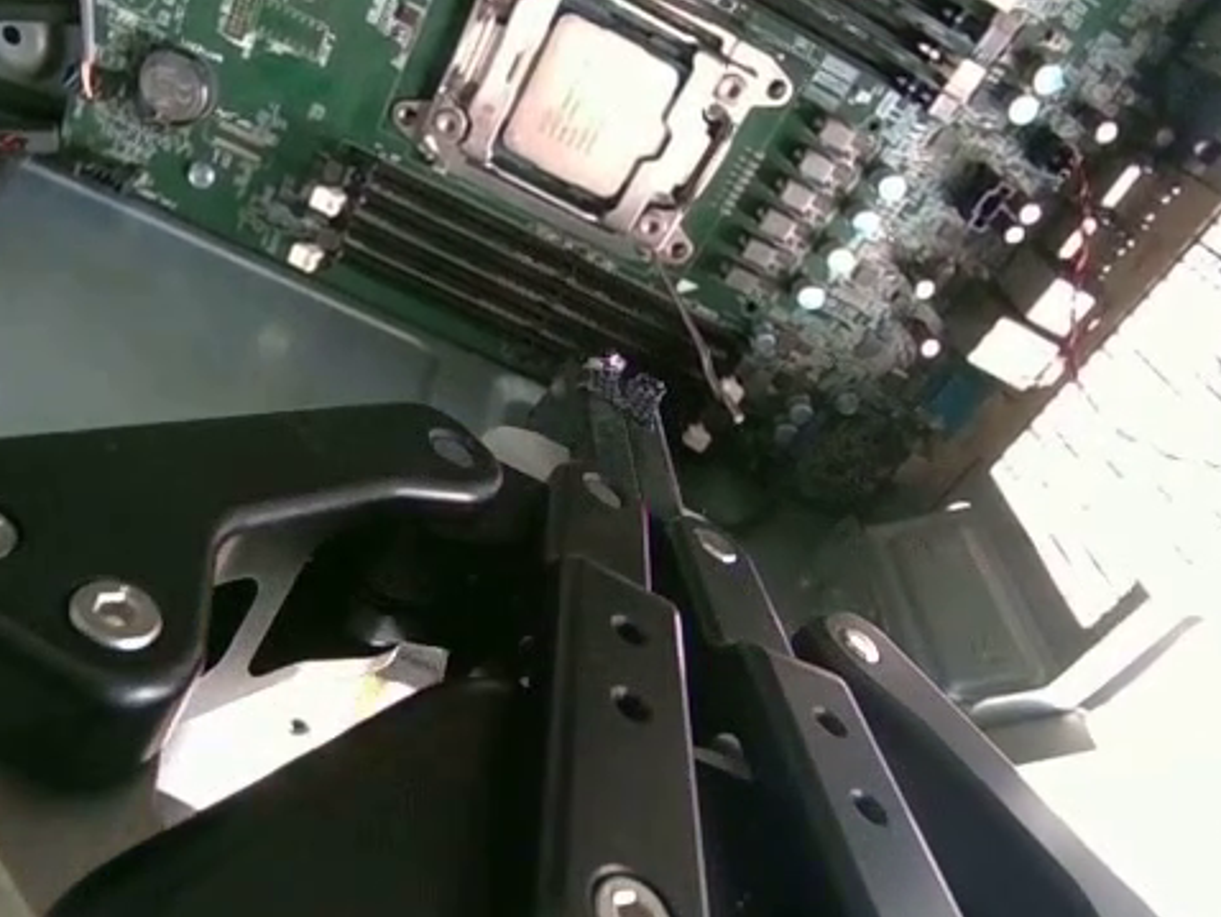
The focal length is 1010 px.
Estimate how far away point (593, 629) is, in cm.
9.0
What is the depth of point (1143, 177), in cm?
29.2
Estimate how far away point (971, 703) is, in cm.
25.1
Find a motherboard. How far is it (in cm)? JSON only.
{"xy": [690, 128], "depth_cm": 29.6}
